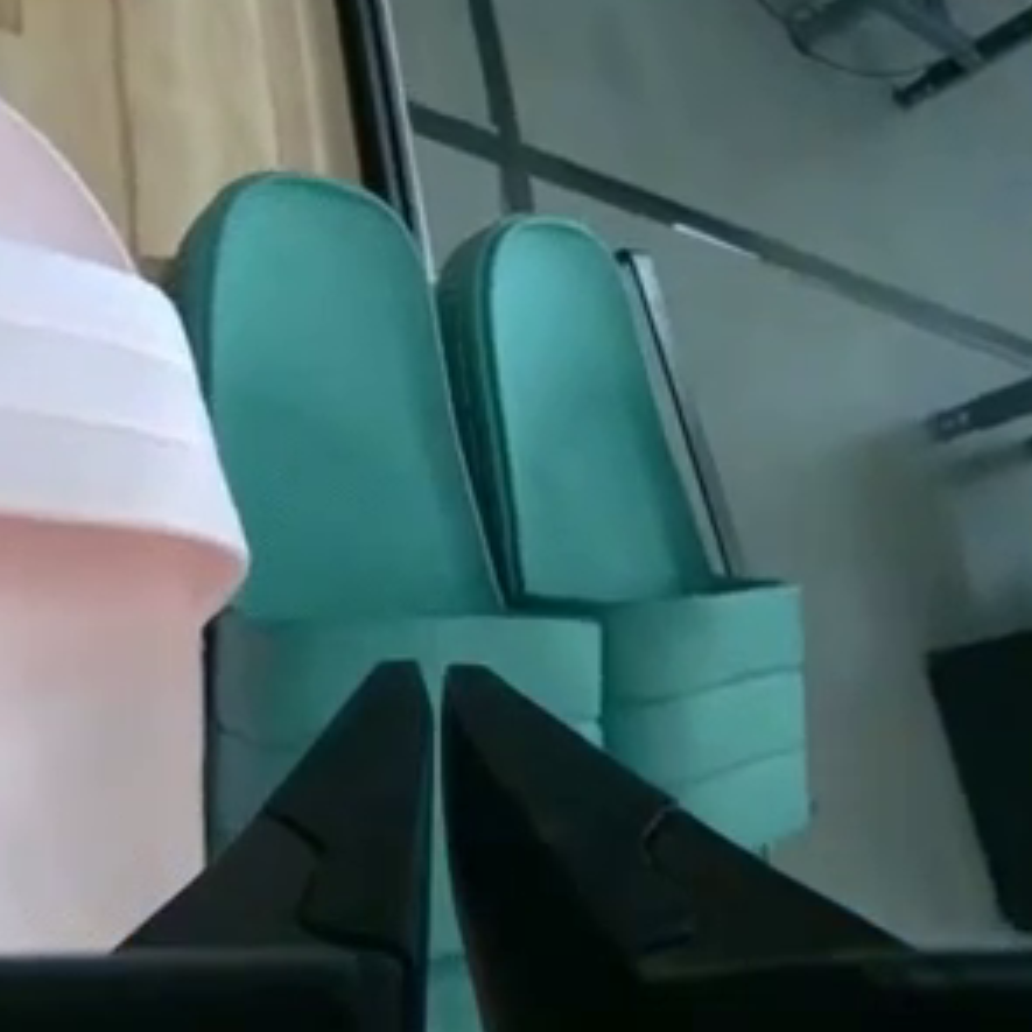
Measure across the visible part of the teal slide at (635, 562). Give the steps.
Actual size ≈ 19.6 cm
Opposite edges: (461, 249), (786, 833)
Size in pixels = sqrt((786 - 461)^2 + (833 - 249)^2) = 668 px
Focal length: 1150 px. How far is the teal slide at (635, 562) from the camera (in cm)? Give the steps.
Depth = focal length * actual size / size in pixels = 1150 * 19.6 / 668 = 33.7 cm
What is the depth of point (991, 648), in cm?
243.4
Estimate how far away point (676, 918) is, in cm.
6.2
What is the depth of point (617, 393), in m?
0.37
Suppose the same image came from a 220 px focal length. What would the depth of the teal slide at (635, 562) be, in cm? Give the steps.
Depth = focal length * actual size / size in pixels = 220 * 19.6 / 668 = 6.5 cm
